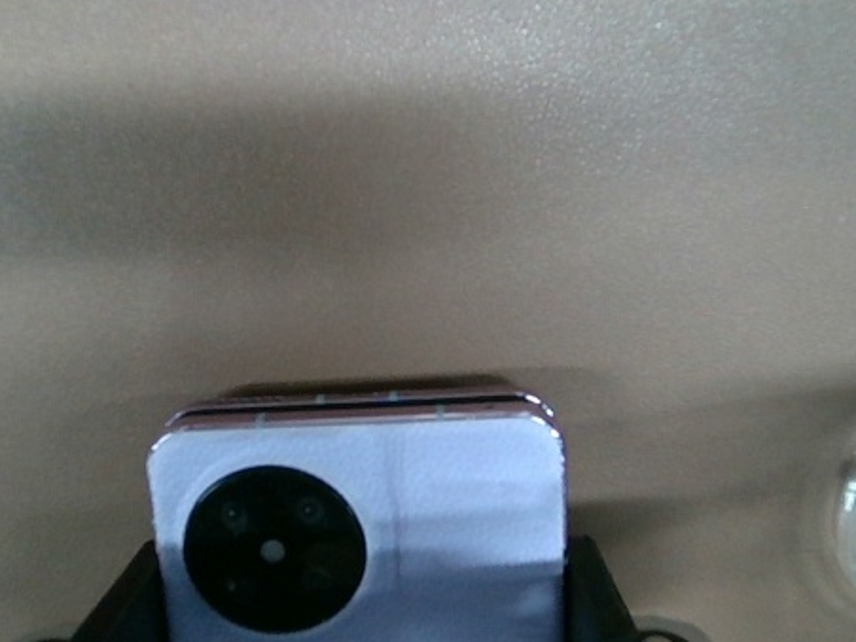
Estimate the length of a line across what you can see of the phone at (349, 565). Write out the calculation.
Physical size ≈ 7.2 cm
Opposite edges: (164, 573), (563, 557)
Apparent size = sqrt((563 - 164)^2 + (573 - 557)^2) = 399 px
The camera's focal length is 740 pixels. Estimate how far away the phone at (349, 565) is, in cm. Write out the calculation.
Depth = focal length * physical size / apparent size = 740 * 7.2 / 399 = 13.4 cm
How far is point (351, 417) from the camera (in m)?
0.129
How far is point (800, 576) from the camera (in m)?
0.161
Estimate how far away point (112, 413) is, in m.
0.146
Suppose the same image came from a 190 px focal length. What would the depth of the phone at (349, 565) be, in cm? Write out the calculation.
Depth = focal length * physical size / apparent size = 190 * 7.2 / 399 = 3.4 cm
